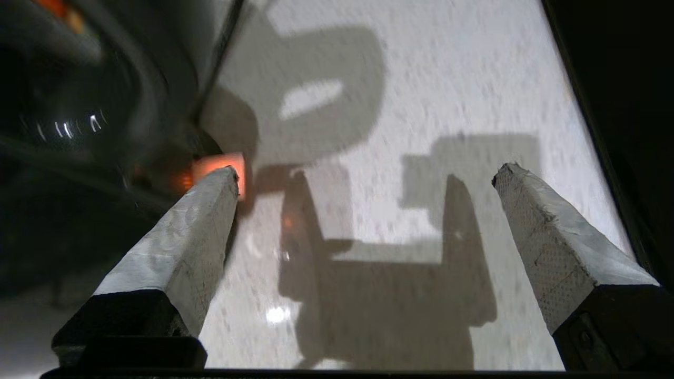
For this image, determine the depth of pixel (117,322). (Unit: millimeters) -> About 64 mm.
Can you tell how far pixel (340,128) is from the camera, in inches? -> Its depth is about 7.2 in.
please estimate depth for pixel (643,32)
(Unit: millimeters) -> Depth: 149 mm.
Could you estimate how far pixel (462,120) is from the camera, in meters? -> Roughly 0.174 m from the viewpoint.
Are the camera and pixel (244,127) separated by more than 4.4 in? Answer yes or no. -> Yes.
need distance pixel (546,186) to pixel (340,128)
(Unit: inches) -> roughly 4.3 in
